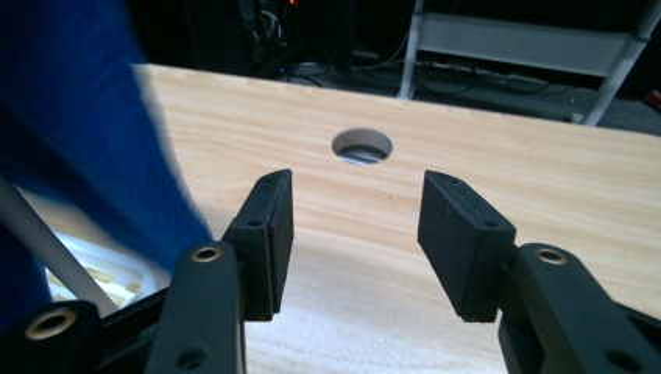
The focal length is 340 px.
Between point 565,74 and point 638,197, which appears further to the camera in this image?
point 565,74

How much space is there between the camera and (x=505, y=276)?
0.233 ft

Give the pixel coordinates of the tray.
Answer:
(100, 273)

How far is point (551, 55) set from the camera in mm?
1242

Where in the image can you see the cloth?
[70, 133]

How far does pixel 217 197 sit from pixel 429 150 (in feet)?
0.548

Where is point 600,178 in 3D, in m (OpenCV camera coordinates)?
(0.198, -0.006, 0.246)

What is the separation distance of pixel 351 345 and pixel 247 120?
0.218 meters

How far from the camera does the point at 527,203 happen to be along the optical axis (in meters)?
0.229

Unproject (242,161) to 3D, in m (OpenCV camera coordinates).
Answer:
(-0.069, -0.020, 0.266)

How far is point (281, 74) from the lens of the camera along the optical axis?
5.749 ft

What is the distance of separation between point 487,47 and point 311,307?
1425mm

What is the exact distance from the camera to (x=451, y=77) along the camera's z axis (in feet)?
5.681

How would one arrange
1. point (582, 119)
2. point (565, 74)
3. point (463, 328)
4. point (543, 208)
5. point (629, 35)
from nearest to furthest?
point (463, 328) → point (543, 208) → point (629, 35) → point (582, 119) → point (565, 74)

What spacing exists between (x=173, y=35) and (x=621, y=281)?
147.5 cm

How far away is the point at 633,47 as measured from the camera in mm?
1104

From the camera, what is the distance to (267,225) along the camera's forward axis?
0.074m

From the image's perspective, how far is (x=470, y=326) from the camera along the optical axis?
16.8cm
